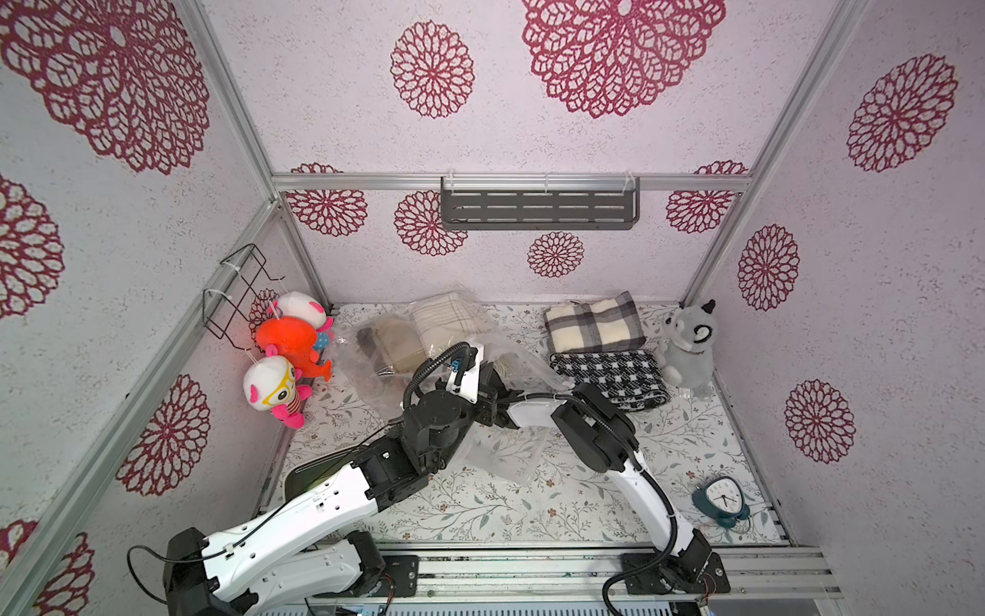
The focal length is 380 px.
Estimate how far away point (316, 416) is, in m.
0.982
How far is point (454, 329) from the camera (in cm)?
108.4
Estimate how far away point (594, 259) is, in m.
1.160
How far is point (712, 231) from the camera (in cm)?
107.9
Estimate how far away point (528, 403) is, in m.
0.753
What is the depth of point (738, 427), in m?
1.015
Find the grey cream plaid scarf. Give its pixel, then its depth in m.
(613, 322), 1.101 m
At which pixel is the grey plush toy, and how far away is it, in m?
(684, 352), 0.962 m
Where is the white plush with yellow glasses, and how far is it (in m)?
(272, 384), 0.814 m
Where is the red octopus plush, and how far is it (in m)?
(294, 340), 0.896 m
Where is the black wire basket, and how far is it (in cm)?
(228, 302), 76.6 cm
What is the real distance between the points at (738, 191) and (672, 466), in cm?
70.7
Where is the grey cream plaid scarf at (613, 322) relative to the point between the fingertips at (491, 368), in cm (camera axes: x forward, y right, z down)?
41.8, 35.4, -10.3
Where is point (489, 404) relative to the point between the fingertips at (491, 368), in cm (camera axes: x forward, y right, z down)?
-10.2, -0.2, 4.7
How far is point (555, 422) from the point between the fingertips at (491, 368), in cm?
14.4
